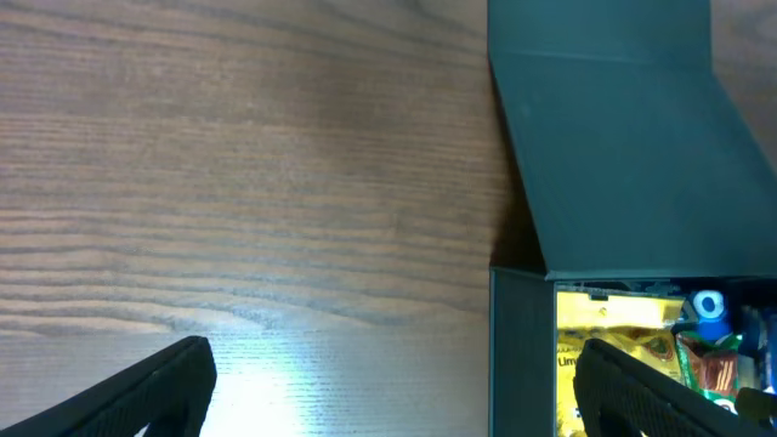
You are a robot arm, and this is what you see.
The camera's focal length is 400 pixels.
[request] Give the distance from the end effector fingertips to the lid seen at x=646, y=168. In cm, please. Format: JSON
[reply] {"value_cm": 25.1}
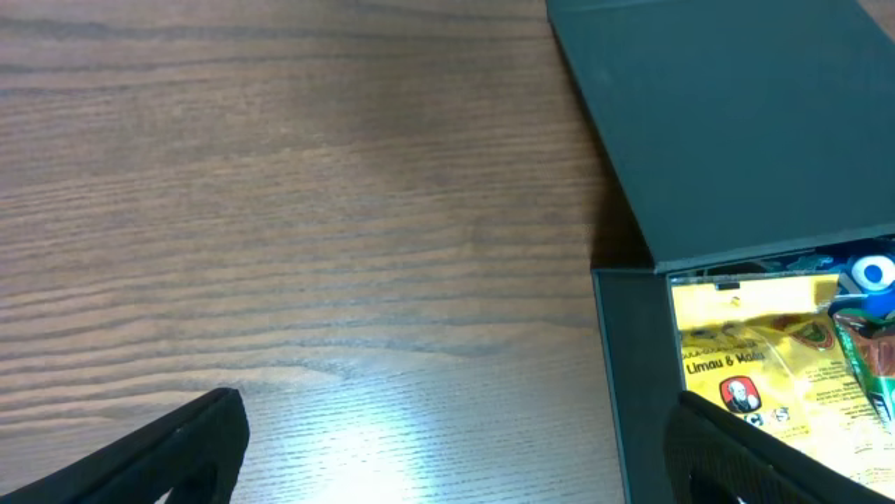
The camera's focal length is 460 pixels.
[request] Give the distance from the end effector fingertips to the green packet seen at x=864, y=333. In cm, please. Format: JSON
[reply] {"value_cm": 24.3}
